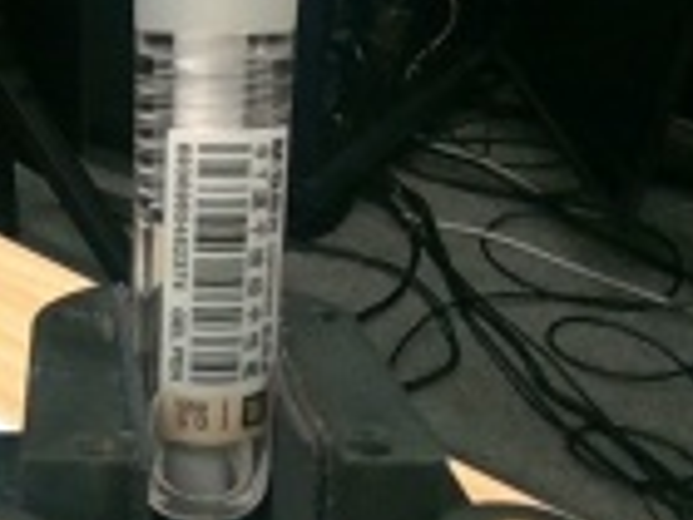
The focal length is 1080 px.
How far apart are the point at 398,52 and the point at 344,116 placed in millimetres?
181

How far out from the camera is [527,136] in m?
1.98

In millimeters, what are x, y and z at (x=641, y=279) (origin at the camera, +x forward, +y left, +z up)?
(1680, -407, -32)

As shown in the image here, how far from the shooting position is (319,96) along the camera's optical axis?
61.38 inches

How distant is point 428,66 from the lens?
1861 mm

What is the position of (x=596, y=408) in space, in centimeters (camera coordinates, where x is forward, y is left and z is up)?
(142.9, -29.8, -18.6)

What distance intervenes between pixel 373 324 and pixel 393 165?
441 millimetres

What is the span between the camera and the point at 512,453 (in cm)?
134.4

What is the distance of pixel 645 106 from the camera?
1579mm

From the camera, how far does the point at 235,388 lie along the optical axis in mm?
88

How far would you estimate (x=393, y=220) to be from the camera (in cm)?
173.3

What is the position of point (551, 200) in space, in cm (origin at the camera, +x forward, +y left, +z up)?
(180.8, -30.7, 9.0)

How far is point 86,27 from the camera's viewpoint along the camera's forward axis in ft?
5.02

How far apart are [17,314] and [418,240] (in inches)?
51.12

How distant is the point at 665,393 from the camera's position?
4.828 ft
